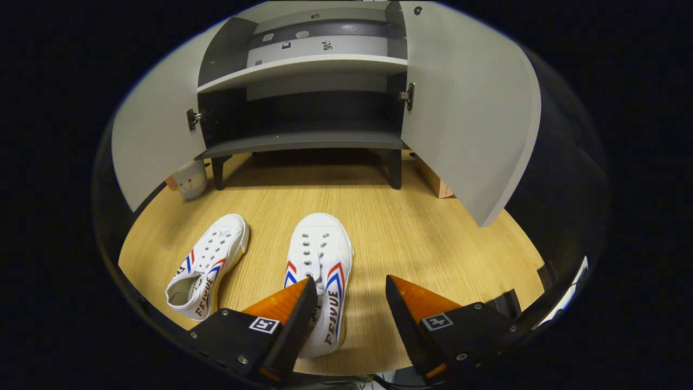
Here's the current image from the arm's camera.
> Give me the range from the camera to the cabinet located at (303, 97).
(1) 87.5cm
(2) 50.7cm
2
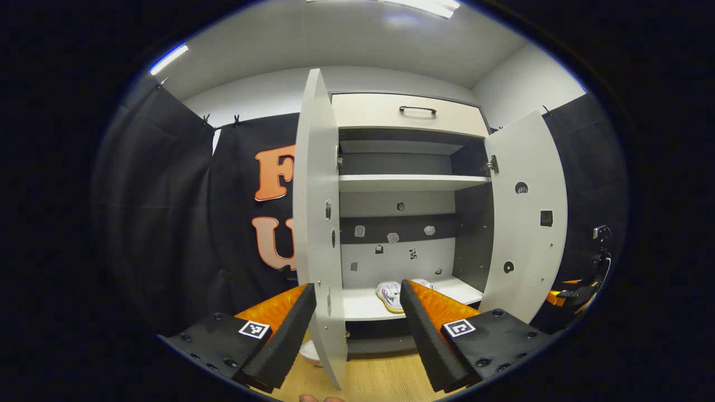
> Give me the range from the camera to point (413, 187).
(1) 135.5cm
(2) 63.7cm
2
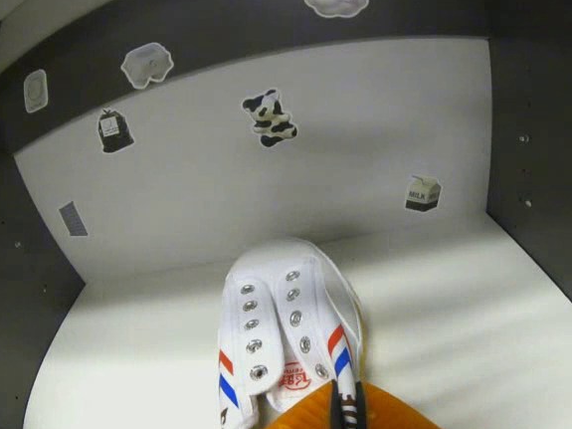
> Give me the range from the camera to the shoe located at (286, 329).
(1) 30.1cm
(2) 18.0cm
2
